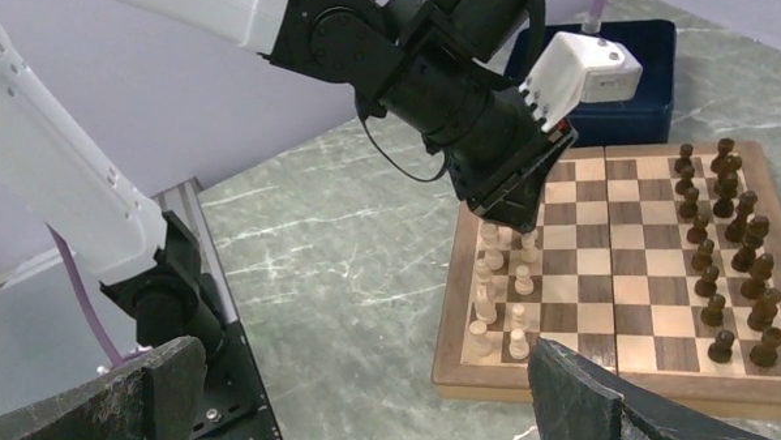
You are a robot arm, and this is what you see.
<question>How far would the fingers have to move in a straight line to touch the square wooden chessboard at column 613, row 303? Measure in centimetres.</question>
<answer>Approximately 37.3 centimetres</answer>
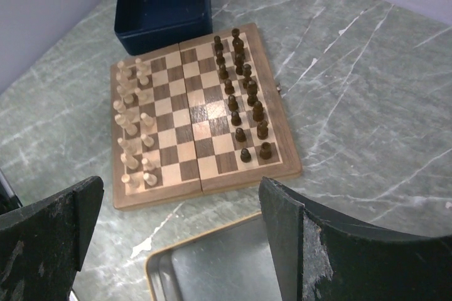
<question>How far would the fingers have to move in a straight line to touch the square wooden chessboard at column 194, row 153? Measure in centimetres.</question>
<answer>Approximately 27.4 centimetres</answer>
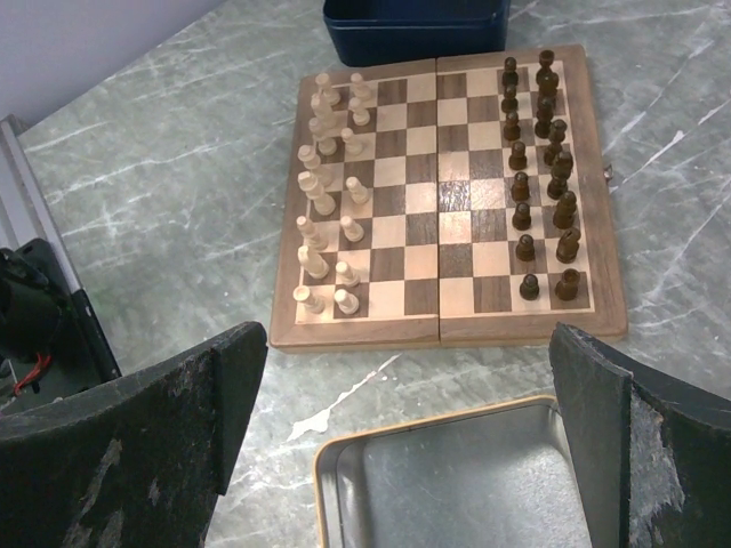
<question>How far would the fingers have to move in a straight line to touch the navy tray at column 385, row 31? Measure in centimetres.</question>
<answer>Approximately 42.1 centimetres</answer>
